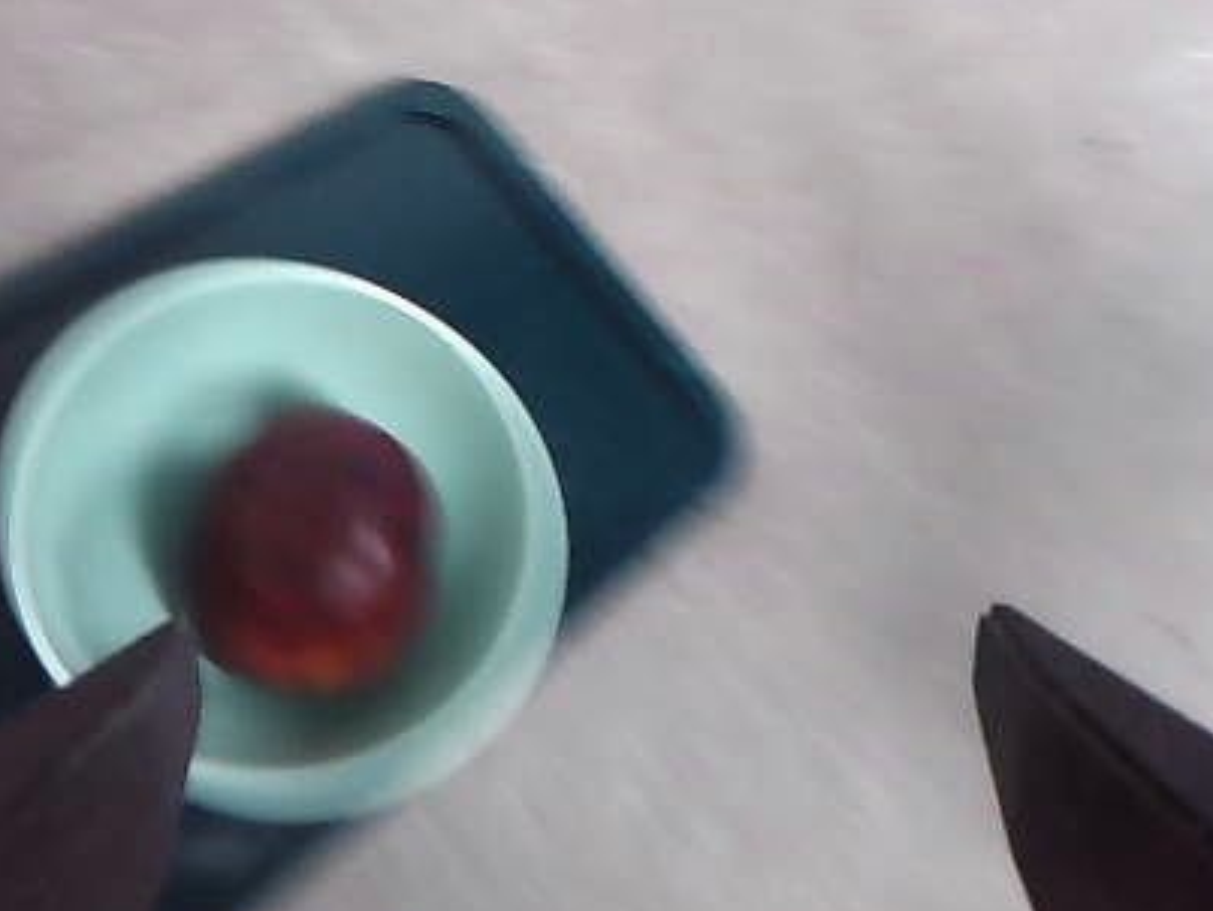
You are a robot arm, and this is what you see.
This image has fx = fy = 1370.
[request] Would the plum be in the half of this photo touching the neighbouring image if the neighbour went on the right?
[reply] No
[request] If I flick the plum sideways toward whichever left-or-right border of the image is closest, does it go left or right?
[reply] Left
